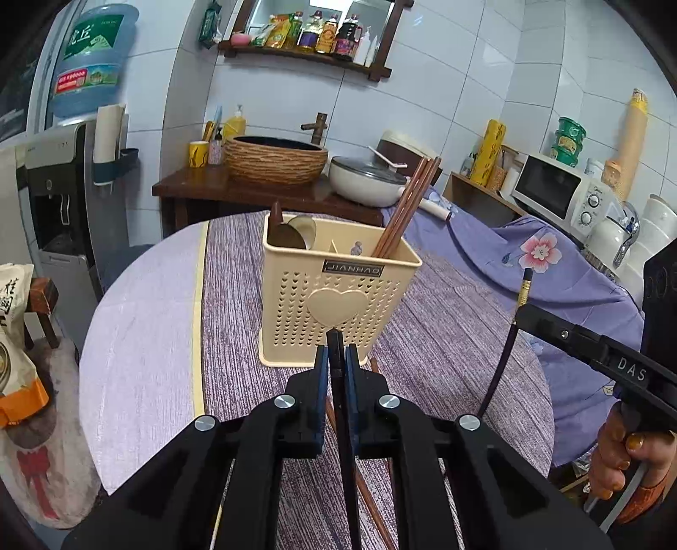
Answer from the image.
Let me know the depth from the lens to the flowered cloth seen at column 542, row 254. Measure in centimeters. I'd say 65.9 centimeters.
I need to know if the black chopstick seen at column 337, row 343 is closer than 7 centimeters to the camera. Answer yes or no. No
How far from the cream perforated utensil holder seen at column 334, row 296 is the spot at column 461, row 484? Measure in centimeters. approx 19.0 centimeters
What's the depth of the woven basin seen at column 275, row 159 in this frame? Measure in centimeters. That's 71.3 centimeters.
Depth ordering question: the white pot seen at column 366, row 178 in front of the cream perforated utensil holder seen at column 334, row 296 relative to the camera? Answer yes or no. No
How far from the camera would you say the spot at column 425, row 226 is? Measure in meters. Somewhere near 0.837 meters.
